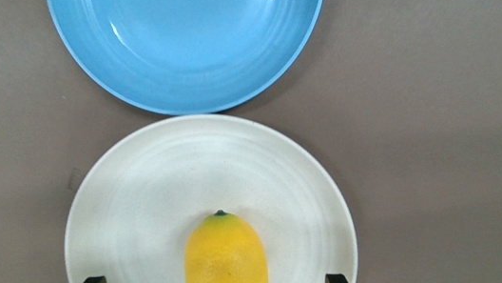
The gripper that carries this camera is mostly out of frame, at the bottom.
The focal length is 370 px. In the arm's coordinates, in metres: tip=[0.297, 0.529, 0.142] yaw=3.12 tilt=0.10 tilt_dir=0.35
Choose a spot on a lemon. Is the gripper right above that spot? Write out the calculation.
Lemon: at (224, 259)
Going straight down, the gripper lands at: (241, 198)
Gap right in the image ≈ -0.006 m
Gap up in the image ≈ -0.027 m
Image right, in the arm's axes = (cos(yaw), sin(yaw)) = (cos(3.12), sin(3.12)) = (-1.000, 0.022)
Image up, in the arm's axes = (-sin(yaw), cos(yaw)) = (-0.022, -1.000)
Move = gap right × image right + gap up × image up = -0.006 × (-1.000, 0.022) + (-0.027) × (-0.022, -1.000) = (0.007, 0.027) m
Target = tip + move = (0.297, 0.529) + (0.007, 0.027) = (0.304, 0.556) m
Distance to move = √(0.007² + 0.027²) = 0.028 m
Lined up (within 0.02 m)? 0.028 ≥ 0.02, so no
